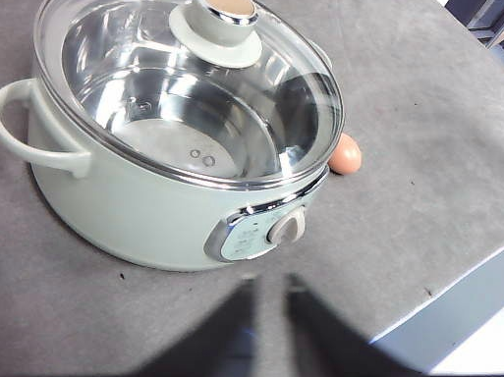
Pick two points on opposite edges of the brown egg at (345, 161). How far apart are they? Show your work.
True size ≈ 4.5 cm
Edges: (340, 173), (355, 141)
Size in the image = √((355 - 340)² + (173 - 141)²) = 35 px
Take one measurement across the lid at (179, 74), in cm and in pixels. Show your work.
True size ≈ 23.4 cm
Edges: (35, 26), (341, 128)
Size in the image = √((341 - 35)² + (128 - 26)²) = 323 px
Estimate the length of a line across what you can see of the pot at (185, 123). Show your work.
True size ≈ 21.3 cm
Edges: (35, 47), (313, 195)
Size in the image = √((313 - 35)² + (195 - 47)²) = 315 px
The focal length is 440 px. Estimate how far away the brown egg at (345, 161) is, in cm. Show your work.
Depth = focal length · true size / size in the image = 440 · 4.5 / 35 = 56.6 cm
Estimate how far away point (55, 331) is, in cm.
32.4
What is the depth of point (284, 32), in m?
0.410
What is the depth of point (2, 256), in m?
0.340
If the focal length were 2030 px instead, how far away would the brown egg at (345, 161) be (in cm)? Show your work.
Depth = focal length · true size / size in the image = 2030 · 4.5 / 35 = 261.0 cm
